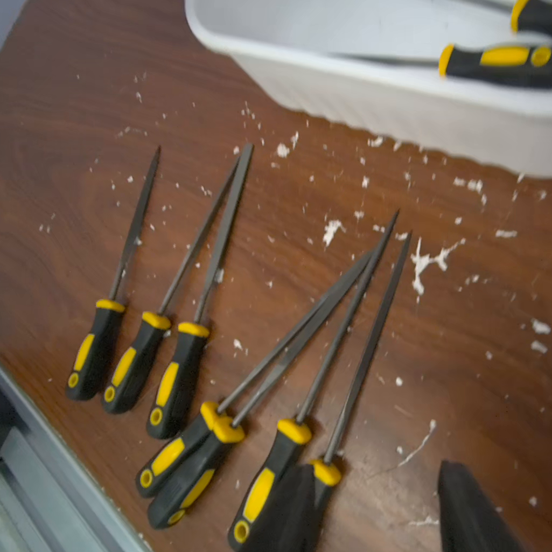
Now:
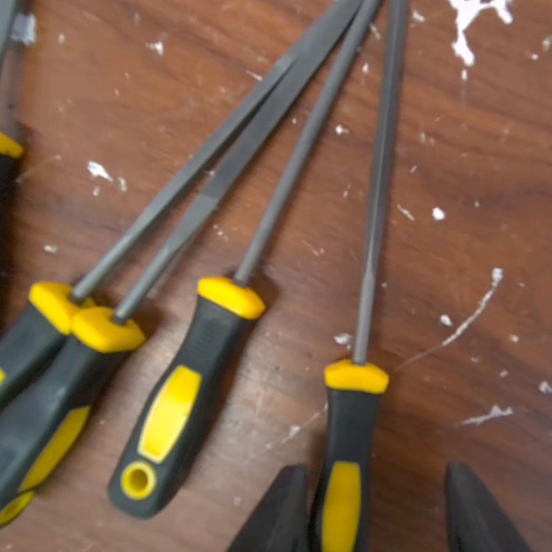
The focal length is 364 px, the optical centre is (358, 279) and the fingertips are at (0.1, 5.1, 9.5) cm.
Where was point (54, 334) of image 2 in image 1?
[206, 429]
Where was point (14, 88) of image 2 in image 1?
[211, 302]
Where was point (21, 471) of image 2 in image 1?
[182, 497]
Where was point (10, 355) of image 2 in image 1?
[188, 437]
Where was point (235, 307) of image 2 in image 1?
[294, 437]
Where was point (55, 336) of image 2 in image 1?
[206, 430]
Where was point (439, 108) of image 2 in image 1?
[402, 318]
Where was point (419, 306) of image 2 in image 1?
[386, 439]
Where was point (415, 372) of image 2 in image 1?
[381, 483]
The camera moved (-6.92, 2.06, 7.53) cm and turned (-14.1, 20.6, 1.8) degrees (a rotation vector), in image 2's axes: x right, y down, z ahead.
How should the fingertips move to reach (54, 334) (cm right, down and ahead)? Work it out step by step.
In image 1: (206, 429)
Lens distortion: small, but non-square pixels can throw off triangulation
Depth by eye ~ 9.7 cm
Right of the camera = (x - centre x) * depth / focal length = (54 - 358) * 9.7 / 364 = -8.1 cm
Down from the camera = (y - centre y) * depth / focal length = (334 - 279) * 9.7 / 364 = 1.5 cm
From the fingertips = (right, down, depth) - fingertips = (-8.1, 1.5, 9.7) - (0.1, 5.1, 9.5) = (-8.2, -3.6, 0.2) cm
Between the fingers? no
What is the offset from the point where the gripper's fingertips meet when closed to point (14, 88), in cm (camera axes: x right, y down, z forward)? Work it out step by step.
In image 1: (211, 302)
Lens distortion: small, but non-square pixels can throw off triangulation
Depth by eye ~ 11.2 cm
Right of the camera ~ -10.6 cm
Down from the camera ~ -5.5 cm
From the fingertips = (right, down, depth) - fingertips = (-10.6, -5.5, 11.2) - (0.1, 5.1, 9.5) = (-10.7, -10.6, 1.7) cm
Between the fingers? no
